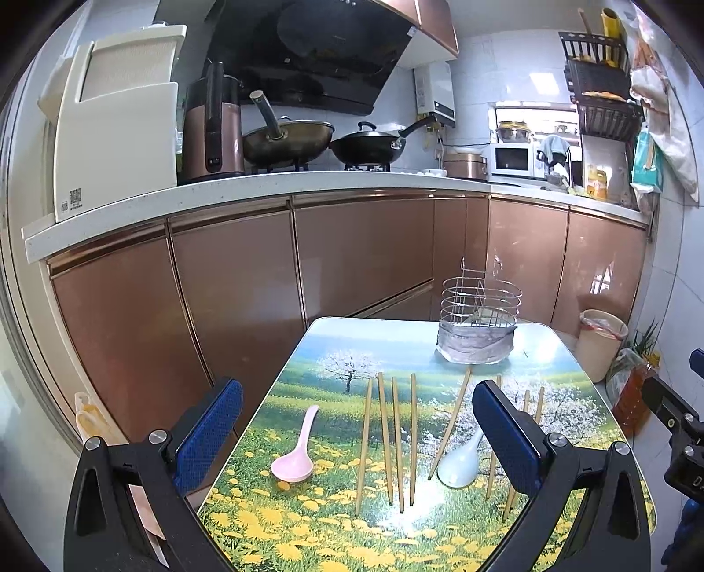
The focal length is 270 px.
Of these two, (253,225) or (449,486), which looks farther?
(253,225)

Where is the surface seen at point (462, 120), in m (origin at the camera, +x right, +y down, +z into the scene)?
(0.786, -1.349, 1.597)

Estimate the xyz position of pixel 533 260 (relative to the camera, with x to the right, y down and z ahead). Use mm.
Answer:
(906, -205, 1173)

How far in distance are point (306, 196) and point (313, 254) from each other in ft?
0.436

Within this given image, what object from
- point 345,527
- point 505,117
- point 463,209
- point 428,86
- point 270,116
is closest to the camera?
point 345,527

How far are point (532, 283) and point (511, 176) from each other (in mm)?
839

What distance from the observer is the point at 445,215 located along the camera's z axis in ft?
3.137

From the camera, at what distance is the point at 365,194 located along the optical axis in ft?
2.170

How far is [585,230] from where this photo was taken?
2.980ft

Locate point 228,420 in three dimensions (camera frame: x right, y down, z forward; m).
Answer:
(-0.052, 0.049, 0.093)

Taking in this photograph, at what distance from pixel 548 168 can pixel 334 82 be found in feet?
4.189

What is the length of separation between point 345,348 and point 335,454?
9.86 inches

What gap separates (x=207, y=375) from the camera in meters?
0.487

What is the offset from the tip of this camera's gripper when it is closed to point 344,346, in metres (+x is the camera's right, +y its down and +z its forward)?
(-0.025, 0.059, 0.411)

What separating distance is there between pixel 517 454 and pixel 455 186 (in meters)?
1.065

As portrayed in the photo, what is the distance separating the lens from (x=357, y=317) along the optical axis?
30.03 inches

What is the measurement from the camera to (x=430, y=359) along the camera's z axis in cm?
48.7

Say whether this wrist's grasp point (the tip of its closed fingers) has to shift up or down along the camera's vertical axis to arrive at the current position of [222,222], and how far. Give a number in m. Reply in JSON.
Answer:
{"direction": "up", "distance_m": 0.177}

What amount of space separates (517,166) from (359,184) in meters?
1.497

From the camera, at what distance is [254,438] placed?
12.66 inches

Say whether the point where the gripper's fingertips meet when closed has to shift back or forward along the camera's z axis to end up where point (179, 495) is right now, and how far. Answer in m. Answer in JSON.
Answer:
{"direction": "back", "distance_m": 0.087}

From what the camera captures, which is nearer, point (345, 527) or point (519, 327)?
point (345, 527)

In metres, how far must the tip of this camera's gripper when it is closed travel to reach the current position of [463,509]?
0.242

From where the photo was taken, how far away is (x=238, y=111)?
44.6 centimetres

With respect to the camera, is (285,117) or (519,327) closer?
(519,327)

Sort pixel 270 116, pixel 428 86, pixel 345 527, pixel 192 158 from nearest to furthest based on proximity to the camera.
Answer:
1. pixel 345 527
2. pixel 192 158
3. pixel 270 116
4. pixel 428 86

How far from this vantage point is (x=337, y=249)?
65.0 cm
